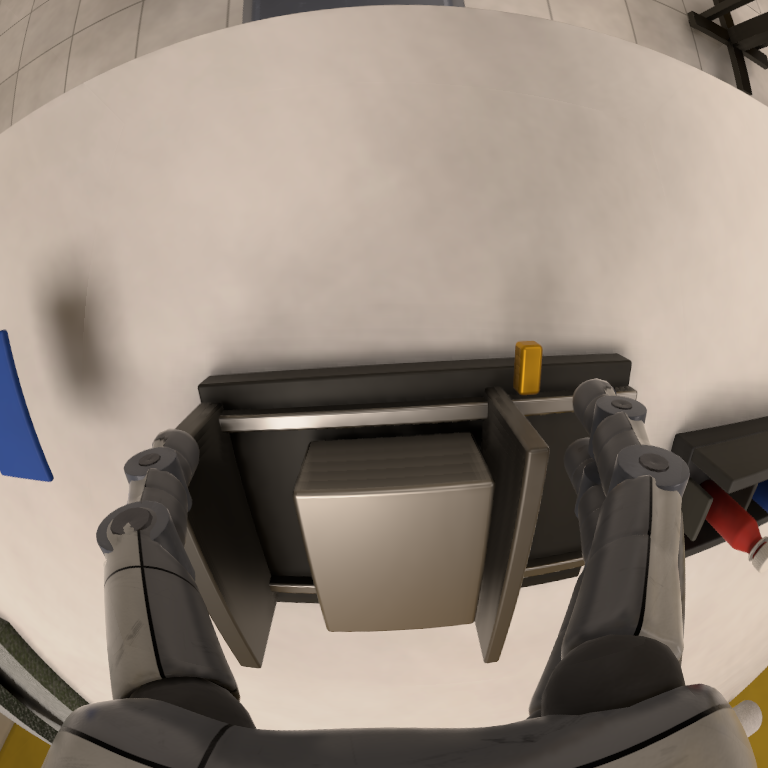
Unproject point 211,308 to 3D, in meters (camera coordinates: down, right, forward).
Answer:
(-0.042, -0.096, 0.197)

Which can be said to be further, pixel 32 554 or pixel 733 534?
pixel 32 554

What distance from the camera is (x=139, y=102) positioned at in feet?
0.496

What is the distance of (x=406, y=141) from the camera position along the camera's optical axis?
0.169m

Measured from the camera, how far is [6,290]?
184 mm

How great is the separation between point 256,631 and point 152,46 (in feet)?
4.439

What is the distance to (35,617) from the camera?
1.111ft

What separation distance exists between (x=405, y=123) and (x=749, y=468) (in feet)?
0.997

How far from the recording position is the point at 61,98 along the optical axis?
0.140 metres

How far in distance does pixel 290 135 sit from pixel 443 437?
0.587 feet

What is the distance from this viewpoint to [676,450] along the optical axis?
228 millimetres

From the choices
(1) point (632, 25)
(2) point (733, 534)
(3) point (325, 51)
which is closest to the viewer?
(3) point (325, 51)

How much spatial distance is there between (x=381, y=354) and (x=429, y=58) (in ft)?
0.552

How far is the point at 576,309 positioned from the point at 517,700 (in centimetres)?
50.8

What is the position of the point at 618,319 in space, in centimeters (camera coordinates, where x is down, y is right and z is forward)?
(-3.9, 14.3, 20.2)

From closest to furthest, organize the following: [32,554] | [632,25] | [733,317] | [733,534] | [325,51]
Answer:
1. [325,51]
2. [733,534]
3. [733,317]
4. [32,554]
5. [632,25]

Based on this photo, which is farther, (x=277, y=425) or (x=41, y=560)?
(x=41, y=560)

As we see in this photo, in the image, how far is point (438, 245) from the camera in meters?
0.189

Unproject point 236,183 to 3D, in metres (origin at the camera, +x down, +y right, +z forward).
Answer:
(-0.106, -0.078, 0.174)

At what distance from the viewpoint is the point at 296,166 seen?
0.566 feet

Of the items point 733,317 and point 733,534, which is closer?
point 733,534

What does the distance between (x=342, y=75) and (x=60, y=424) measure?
0.305 meters

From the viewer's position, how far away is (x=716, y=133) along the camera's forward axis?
0.154 meters
